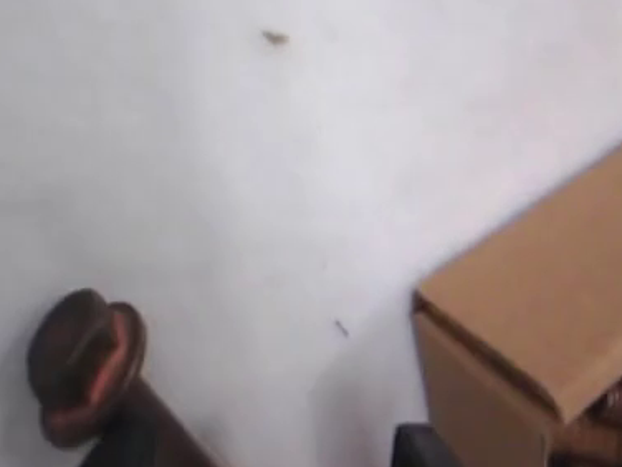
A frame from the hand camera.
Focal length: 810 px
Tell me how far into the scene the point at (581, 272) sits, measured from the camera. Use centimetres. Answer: 12.9
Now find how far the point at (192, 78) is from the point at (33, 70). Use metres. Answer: 0.023
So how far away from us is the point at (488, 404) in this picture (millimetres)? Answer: 125
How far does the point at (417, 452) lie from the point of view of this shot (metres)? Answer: 0.107
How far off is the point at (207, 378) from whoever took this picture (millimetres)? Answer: 132
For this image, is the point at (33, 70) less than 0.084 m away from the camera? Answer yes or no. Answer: No.
